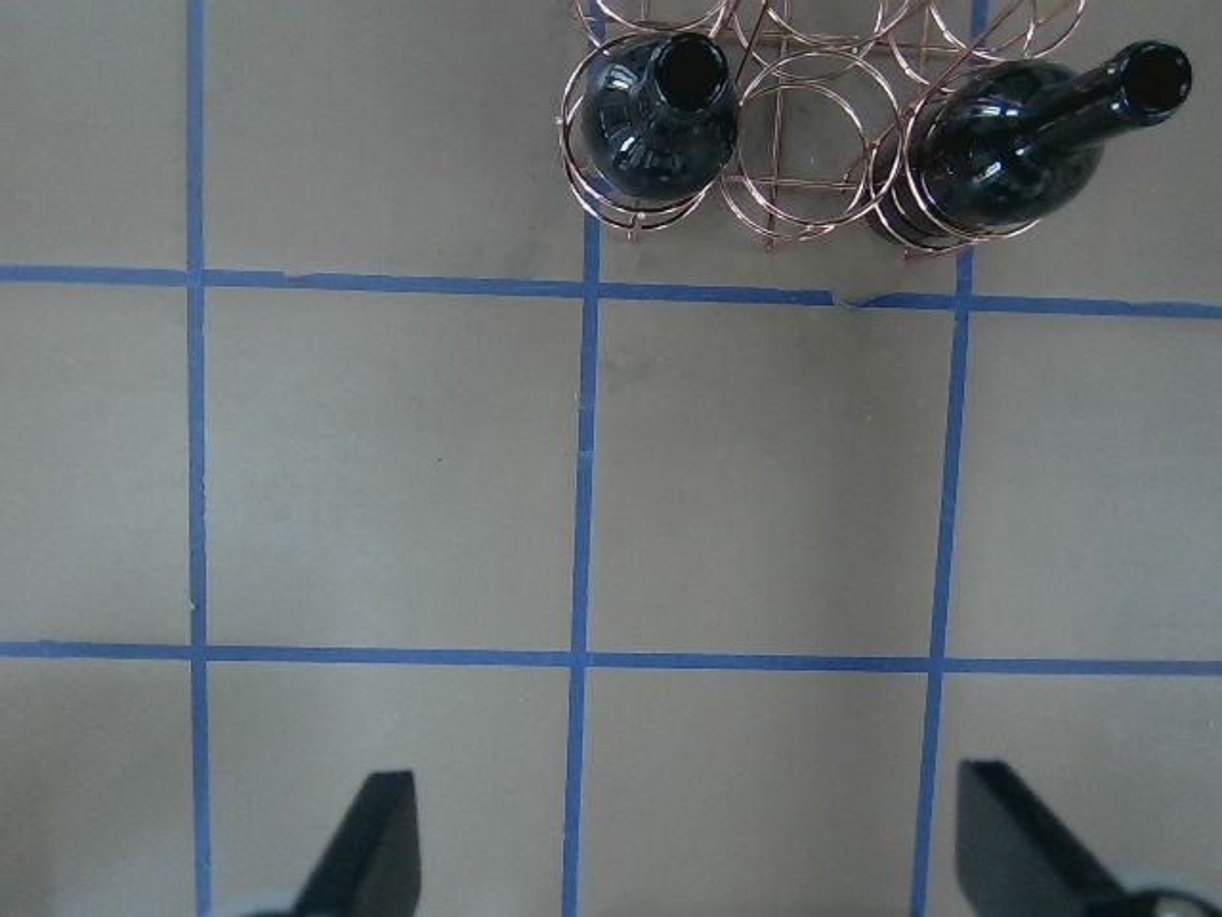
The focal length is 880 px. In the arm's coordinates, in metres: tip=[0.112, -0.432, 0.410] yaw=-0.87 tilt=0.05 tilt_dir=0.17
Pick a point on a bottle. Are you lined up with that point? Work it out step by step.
Bottle: pixel (659, 109)
Where the gripper would land: (618, 520)
Gap right in the image ≈ 0.009 m
Gap up in the image ≈ 0.174 m
Image right, in the arm's axes = (cos(yaw), sin(yaw)) = (cos(-0.87), sin(-0.87)) = (0.645, -0.764)
Image up, in the arm's axes = (-sin(yaw), cos(yaw)) = (0.764, 0.645)
Move = gap right * image right + gap up * image up = 0.009 * (0.645, -0.764) + 0.174 * (0.764, 0.645) = (0.139, 0.105) m
New position = tip + move = (0.112, -0.432) + (0.139, 0.105) = (0.251, -0.327) m
Length of the move = sqrt(0.139^2 + 0.105^2) = 0.174 m
Lined up (within 0.02 m)? 0.174 >= 0.02, so no
